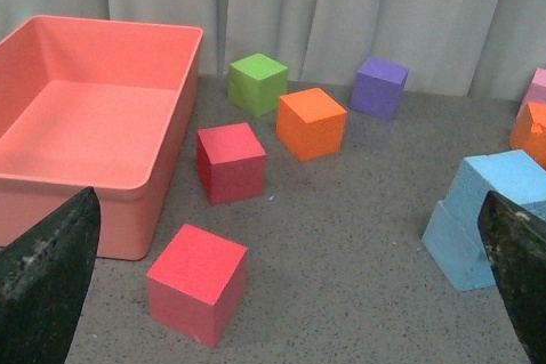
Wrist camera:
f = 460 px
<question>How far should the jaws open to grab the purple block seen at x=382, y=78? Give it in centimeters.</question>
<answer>6.5 centimetres</answer>
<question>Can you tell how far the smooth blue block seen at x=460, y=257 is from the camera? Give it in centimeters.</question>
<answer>40.2 centimetres</answer>
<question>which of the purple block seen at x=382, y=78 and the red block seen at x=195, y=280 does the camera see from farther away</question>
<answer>the purple block</answer>
